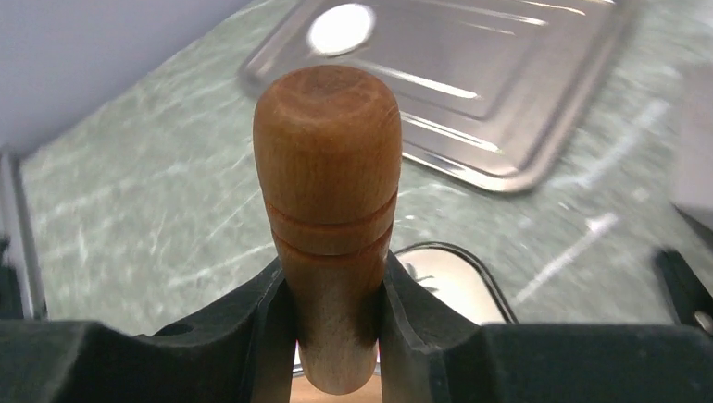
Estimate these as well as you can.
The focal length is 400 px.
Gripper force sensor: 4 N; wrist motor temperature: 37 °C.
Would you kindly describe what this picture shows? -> A black gripper is holding a smooth brown wooden tool with a rounded end above a grey surface, with a shiny metallic tray behind it.
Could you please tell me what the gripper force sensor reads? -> The gripper force sensor reads 4 N.
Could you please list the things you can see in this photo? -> I can see a rounded wooden tool, a metallic tray, a white round item, a dark-rimmed pale item, some partly visible dark objects, a grey tabletop and black gripper fingers.
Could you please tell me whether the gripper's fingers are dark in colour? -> Yes, they are black.
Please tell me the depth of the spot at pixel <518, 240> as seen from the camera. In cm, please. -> 29.5 cm.
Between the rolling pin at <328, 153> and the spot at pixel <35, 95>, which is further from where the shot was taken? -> The spot at pixel <35, 95>.
